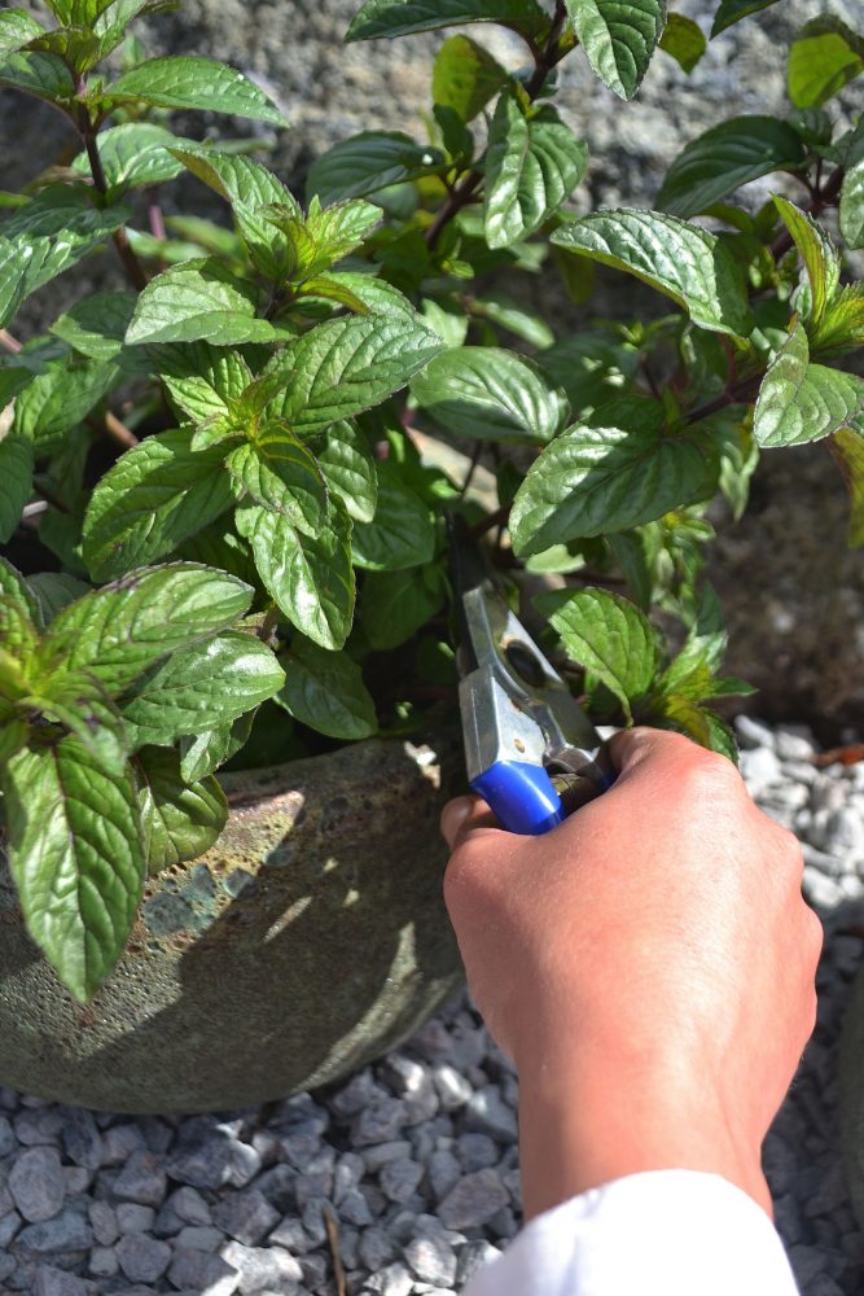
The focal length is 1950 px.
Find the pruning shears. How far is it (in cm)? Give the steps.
Pixel: (516, 709)
Endpoints: (448, 517), (557, 823)
Size in pixels = sqrt((557 - 448)^2 + (823 - 517)^2) = 325 px
Real size ≈ 9.3 cm
Distance from the camera = focal length * real size / size in pixels = 1950 * 9.3 / 325 = 55.8 cm
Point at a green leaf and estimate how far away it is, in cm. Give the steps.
Pixel: (144, 620)
Endpoints: (43, 656), (248, 586)
Size in pixels = sqrt((248 - 43)^2 + (656 - 586)^2) = 217 px
Real size ≈ 5.3 cm
Distance from the camera = focal length * real size / size in pixels = 1950 * 5.3 / 217 = 47.6 cm
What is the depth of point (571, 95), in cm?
78.0
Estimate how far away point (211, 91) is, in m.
0.547
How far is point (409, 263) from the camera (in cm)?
60.9
